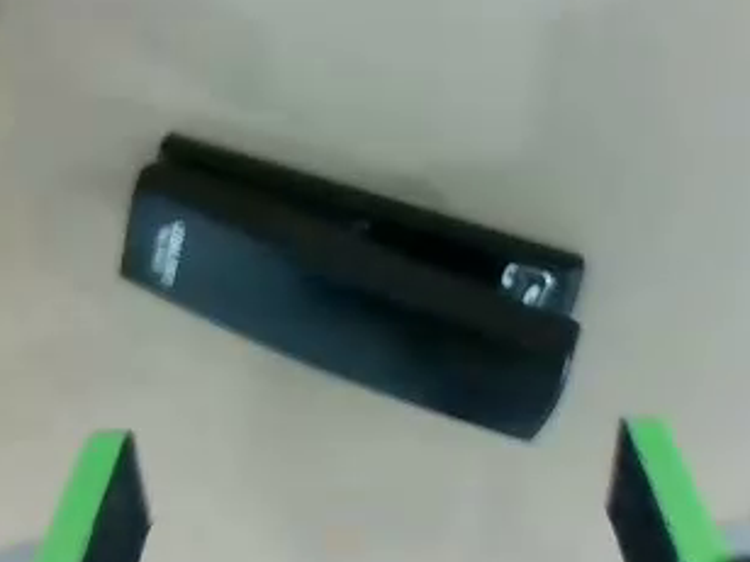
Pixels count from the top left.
What is the true length of the black stapler, not its size in pixels?
Answer: 10.7 centimetres
What's the z-distance of the black stapler from the camera?
Answer: 19.2 centimetres
